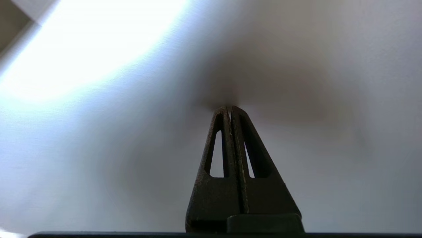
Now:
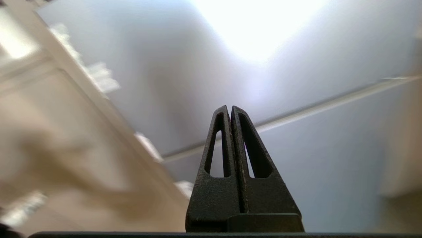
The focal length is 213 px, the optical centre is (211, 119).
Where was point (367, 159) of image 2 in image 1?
out of view
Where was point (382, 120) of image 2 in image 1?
out of view
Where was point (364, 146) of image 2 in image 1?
out of view
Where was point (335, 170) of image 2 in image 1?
out of view
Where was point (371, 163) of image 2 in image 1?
out of view
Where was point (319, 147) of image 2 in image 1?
out of view
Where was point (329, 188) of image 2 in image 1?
out of view
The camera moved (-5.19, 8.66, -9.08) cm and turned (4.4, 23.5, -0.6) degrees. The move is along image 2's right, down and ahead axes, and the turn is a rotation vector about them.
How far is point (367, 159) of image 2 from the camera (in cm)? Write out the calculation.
Same point in image 1: out of view, so can't triangulate
Depth by eye ≈ 57.0 cm
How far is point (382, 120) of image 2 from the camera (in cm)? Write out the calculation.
Same point in image 1: out of view, so can't triangulate
Depth by eye ≈ 49.2 cm
